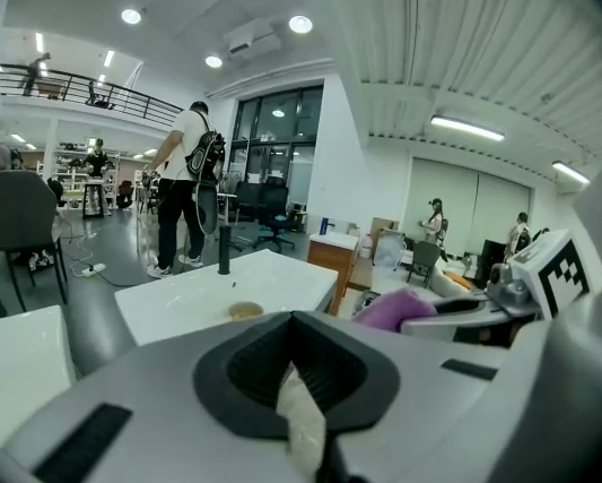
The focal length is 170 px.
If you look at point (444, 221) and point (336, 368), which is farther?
point (444, 221)

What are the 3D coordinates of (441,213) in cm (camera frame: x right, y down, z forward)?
(258.1, -46.9, 264.1)

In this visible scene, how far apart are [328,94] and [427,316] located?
4.355 meters

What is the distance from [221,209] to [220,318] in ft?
6.222

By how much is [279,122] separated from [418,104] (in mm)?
3344

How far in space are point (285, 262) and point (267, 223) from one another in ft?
5.207

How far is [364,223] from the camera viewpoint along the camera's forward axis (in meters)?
3.205

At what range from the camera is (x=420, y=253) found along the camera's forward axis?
2.073 metres

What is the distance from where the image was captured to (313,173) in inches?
133.64

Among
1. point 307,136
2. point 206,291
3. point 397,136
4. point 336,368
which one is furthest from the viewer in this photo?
point 307,136

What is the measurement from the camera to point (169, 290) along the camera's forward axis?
369mm

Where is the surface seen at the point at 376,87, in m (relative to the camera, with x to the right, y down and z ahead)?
(0.903, -1.728, 1.428)

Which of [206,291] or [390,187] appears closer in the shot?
[206,291]

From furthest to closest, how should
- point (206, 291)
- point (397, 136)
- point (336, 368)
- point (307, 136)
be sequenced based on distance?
point (307, 136) → point (397, 136) → point (206, 291) → point (336, 368)

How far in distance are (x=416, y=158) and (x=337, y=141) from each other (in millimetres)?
1596

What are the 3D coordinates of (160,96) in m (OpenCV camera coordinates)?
(-3.620, -3.727, 2.670)

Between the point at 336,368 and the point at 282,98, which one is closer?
the point at 336,368

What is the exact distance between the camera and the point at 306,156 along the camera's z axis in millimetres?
3688

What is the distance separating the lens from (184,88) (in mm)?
3060

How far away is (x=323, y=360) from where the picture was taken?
8.0 cm

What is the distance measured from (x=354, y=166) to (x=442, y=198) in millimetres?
1805

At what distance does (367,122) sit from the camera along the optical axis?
2314 millimetres

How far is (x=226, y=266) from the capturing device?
1.672 feet
